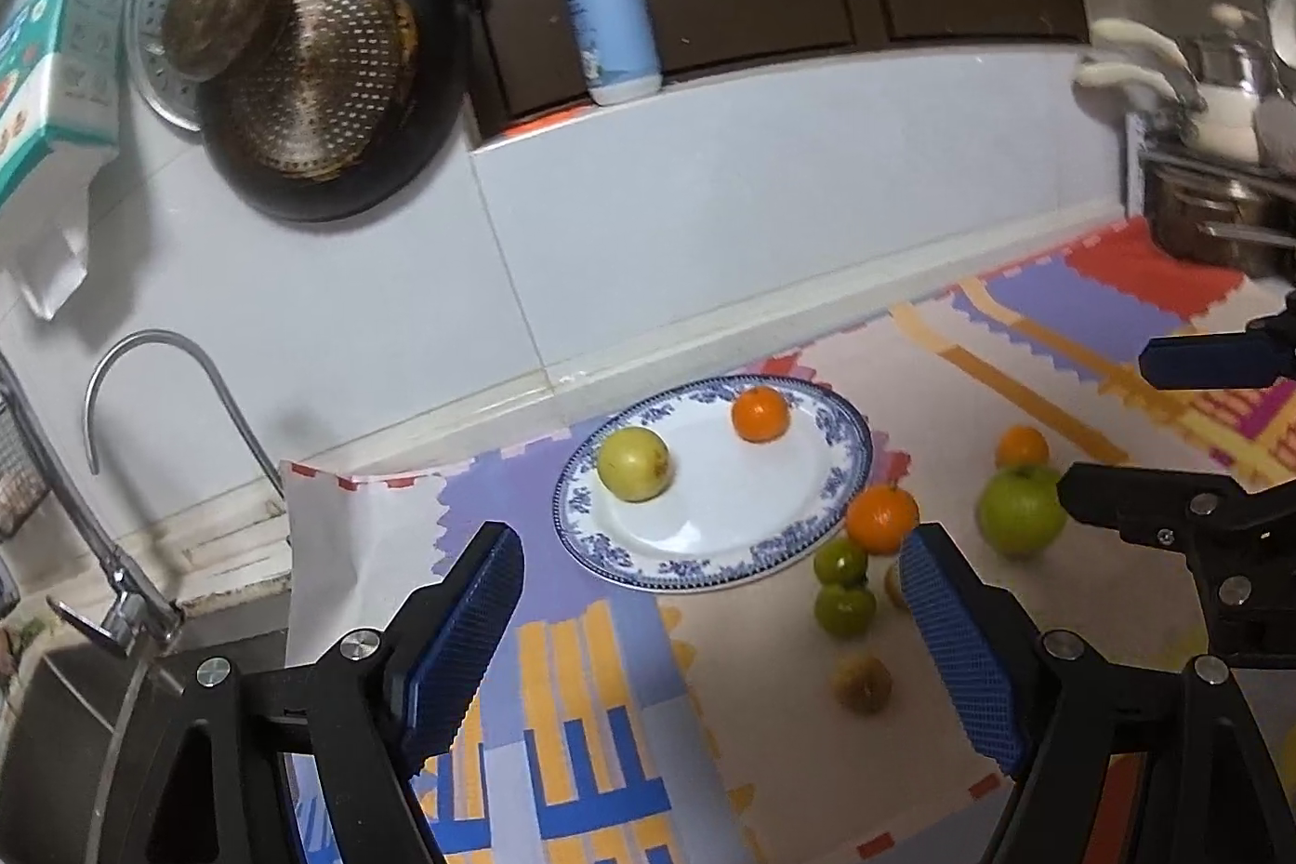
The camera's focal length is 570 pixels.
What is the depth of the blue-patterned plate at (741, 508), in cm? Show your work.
Actual span ≈ 21.4 cm
Edges: (559, 534), (868, 431)
Span in pixels = sqrt((868 - 559)^2 + (534 - 431)^2) = 326 px
Distance = focal length * actual span / span in pixels = 570 * 21.4 / 326 = 37.4 cm
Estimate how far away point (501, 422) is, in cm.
45.1
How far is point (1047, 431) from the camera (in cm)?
34.2
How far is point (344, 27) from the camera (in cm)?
26.3
